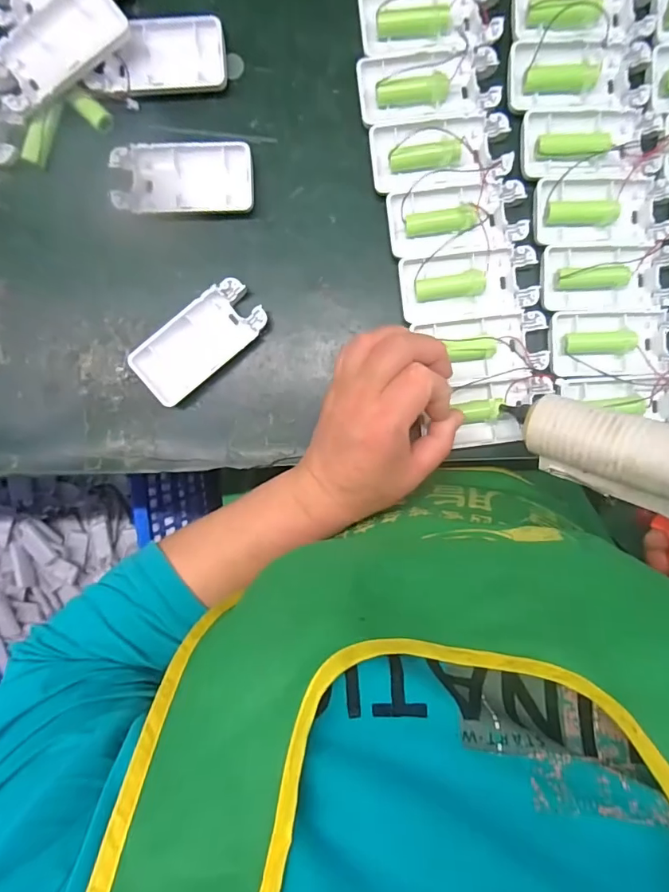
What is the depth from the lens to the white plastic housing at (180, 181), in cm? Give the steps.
Edges: (109, 168), (252, 168)
Actual size across the view ≈ 9.8 cm
Size in the image = 252 - 109 = 143 px
Focal length ≈ 480 px
Depth = focal length × actual size / size in the image = 480 × 9.8 / 143 = 32.9 cm
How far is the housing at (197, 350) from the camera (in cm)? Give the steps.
Edges: (139, 379), (247, 289)
Actual size across the view ≈ 9.7 cm
Size in the image = √((247 - 139)² + (379 - 289)²) = 141 px
Depth = focal length × actual size / size in the image = 480 × 9.7 / 141 = 33.0 cm
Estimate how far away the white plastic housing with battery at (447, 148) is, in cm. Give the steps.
Edges: (369, 146), (510, 130)
Actual size across the view ≈ 9.6 cm
Size in the image = √((510 - 369)² + (146 - 130)²) = 142 px
Depth = focal length × actual size / size in the image = 480 × 9.6 / 142 = 32.5 cm
